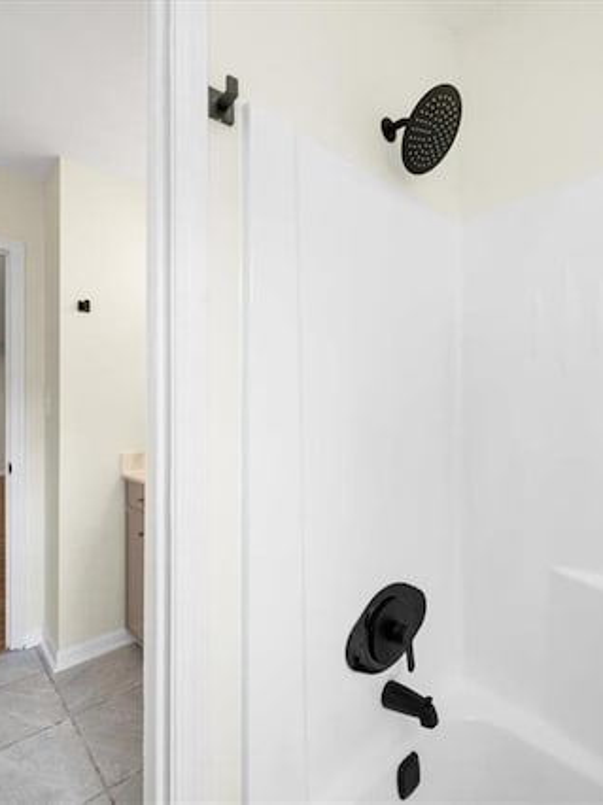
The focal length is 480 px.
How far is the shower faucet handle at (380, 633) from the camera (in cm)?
122.7
